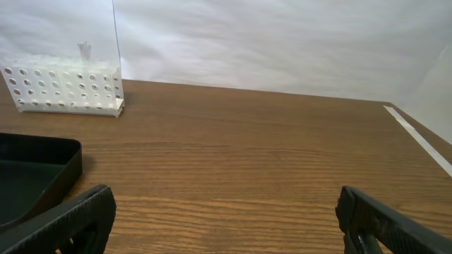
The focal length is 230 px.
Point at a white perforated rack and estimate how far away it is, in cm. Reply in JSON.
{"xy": [60, 85], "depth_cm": 41.1}
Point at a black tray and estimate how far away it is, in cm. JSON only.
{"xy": [39, 159], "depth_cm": 32.0}
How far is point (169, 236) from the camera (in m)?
0.258
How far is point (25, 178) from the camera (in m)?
0.299
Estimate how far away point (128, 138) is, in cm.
39.7
